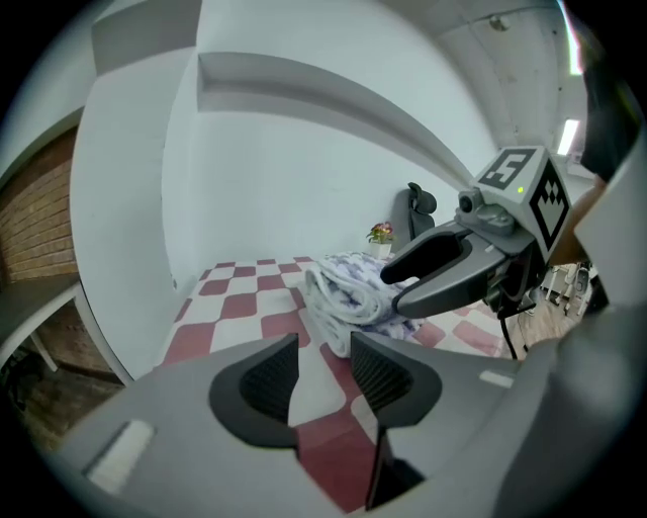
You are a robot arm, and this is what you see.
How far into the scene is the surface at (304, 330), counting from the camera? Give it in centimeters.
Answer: It's 21.7cm away.
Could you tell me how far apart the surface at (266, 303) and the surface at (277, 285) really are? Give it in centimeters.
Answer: About 7.5cm.
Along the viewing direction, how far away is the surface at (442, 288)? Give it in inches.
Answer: It's 3.7in away.
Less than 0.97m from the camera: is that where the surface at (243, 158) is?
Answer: Yes
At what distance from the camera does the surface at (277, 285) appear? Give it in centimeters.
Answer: Looks like 35.1cm.
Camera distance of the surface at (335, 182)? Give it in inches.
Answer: Estimated at 25.1in.
